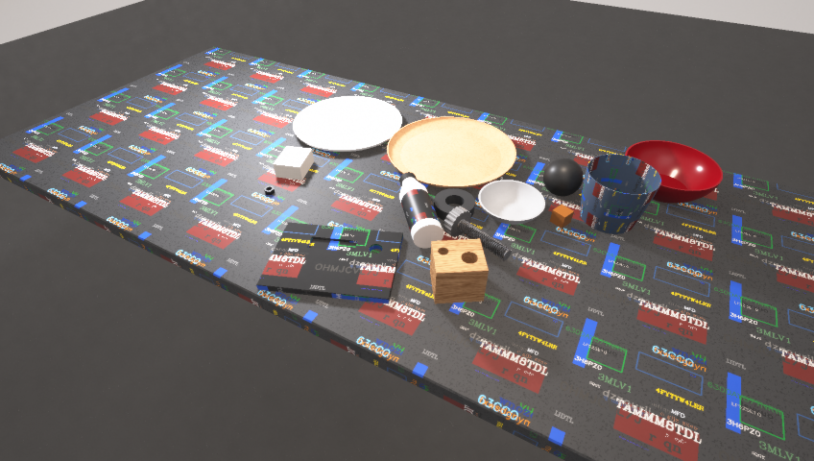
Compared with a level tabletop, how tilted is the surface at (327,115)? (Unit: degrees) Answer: 0
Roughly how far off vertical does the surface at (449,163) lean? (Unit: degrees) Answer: 90
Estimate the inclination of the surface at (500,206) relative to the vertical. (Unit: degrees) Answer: 89
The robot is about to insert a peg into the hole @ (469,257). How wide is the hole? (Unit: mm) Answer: 23
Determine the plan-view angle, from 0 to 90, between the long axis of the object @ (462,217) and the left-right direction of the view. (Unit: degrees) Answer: 48
